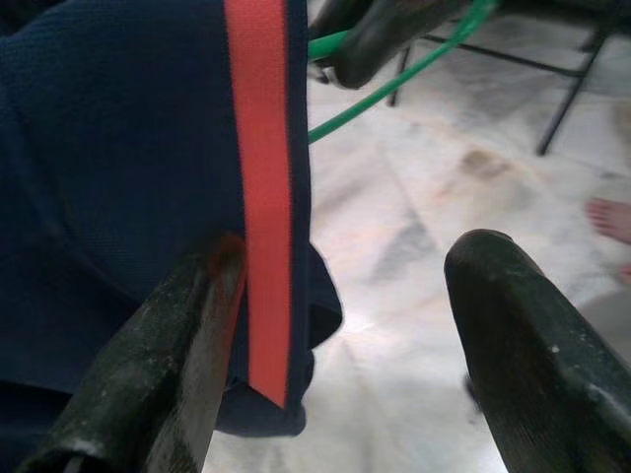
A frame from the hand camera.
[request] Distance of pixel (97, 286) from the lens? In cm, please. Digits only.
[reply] 11.4
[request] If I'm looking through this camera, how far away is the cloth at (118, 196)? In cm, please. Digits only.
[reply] 10.1
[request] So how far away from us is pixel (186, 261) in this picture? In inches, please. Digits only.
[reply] 3.1
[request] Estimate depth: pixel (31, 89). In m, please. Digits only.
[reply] 0.088
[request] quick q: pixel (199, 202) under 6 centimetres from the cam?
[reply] No.
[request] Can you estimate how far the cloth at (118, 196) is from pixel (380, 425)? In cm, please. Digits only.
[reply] 71.5
